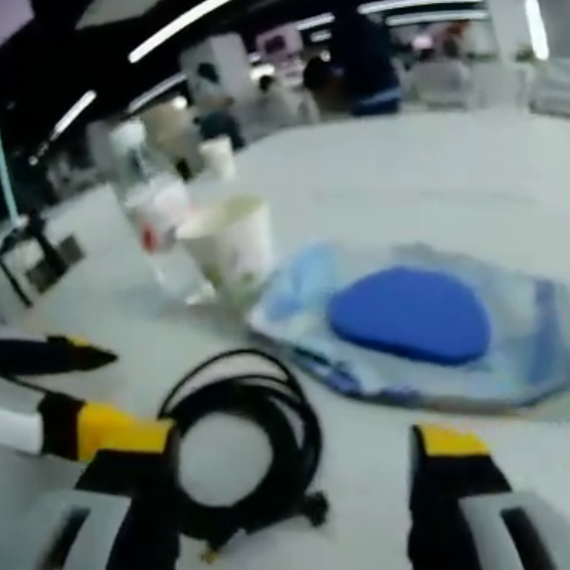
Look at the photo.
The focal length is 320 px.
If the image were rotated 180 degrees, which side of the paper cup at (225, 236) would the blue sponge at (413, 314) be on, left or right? Left
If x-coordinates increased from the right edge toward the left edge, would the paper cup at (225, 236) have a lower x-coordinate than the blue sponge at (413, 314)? No
